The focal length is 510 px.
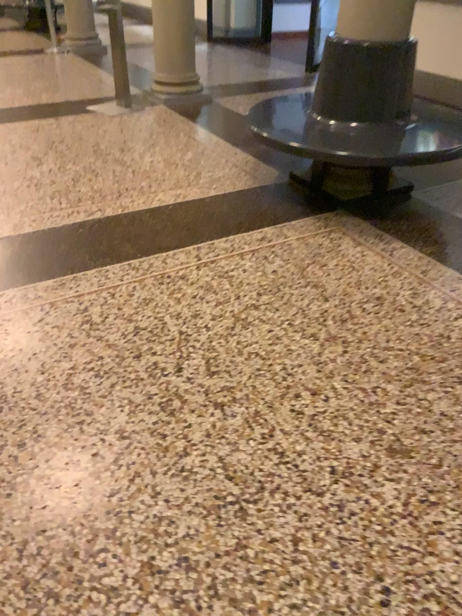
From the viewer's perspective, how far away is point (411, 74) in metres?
2.82

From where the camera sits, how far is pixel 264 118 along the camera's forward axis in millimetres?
2953

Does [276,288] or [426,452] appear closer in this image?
[426,452]

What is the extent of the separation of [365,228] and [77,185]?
5.81 feet

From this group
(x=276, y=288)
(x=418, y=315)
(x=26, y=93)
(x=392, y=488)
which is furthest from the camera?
(x=26, y=93)

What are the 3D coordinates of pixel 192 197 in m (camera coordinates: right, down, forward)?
(-0.22, -0.62, 3.07)

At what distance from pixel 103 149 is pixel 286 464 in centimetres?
298

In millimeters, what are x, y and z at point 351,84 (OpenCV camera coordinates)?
(656, -1174, 2775)

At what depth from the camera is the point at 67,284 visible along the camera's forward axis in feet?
7.52

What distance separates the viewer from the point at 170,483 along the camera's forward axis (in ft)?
4.76

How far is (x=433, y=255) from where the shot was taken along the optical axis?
101 inches

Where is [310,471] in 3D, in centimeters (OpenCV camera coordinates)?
(23, 50, 149)

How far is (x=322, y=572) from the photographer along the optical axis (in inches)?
49.2

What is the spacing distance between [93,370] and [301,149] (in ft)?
5.18

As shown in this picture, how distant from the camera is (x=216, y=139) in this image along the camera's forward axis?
403 centimetres

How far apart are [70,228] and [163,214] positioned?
0.51 m

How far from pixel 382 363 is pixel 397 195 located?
1569 millimetres

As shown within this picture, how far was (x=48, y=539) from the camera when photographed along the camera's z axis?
131 centimetres

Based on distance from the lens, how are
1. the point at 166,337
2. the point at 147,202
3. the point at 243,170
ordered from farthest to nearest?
the point at 243,170 > the point at 147,202 > the point at 166,337

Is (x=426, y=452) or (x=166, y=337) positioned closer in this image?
(x=426, y=452)

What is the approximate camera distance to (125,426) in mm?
1618

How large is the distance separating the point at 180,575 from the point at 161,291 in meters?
1.25

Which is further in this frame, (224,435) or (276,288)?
(276,288)
